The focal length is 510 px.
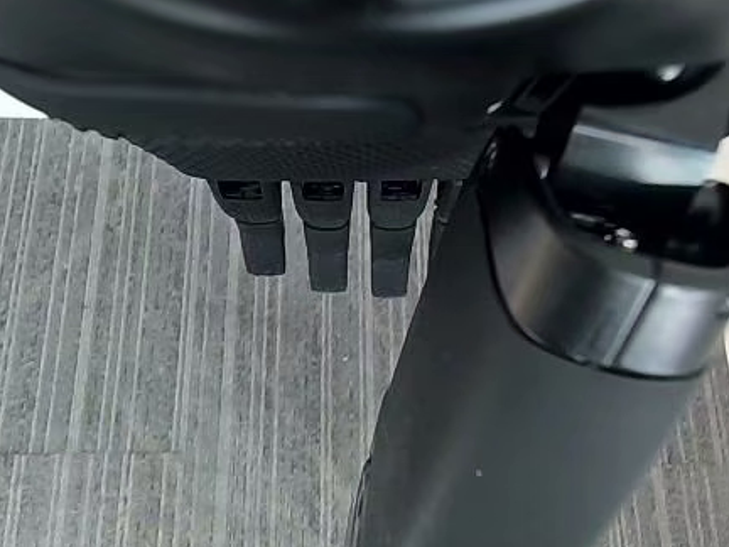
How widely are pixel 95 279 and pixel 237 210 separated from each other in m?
0.536

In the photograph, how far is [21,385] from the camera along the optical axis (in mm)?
565

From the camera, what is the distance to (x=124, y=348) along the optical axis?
57.5 centimetres

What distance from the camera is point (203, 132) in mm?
66

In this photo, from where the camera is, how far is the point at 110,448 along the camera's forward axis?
548mm

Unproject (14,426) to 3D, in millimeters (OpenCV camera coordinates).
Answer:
(-378, 165, 554)

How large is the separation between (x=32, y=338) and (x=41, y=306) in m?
0.037

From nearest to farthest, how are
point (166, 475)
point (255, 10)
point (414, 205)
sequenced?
point (255, 10) → point (414, 205) → point (166, 475)

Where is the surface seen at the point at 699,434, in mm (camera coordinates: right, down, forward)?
(384, 185, 577)

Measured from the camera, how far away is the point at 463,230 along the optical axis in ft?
0.209

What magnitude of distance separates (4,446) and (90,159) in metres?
0.340

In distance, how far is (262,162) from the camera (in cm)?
8.2

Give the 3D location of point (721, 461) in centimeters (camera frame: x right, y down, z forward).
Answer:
(40.4, 21.3, 56.8)

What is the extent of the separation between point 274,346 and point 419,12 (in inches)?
21.87

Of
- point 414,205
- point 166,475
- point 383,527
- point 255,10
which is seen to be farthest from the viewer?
point 166,475

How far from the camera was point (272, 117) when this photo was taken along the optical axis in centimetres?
6.2

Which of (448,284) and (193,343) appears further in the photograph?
(193,343)

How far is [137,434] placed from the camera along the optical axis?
1.811 ft

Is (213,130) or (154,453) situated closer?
(213,130)

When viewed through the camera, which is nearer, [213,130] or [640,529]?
[213,130]

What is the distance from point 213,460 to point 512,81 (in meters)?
0.569

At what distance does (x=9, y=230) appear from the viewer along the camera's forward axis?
61.2 centimetres

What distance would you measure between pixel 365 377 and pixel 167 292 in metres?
0.248
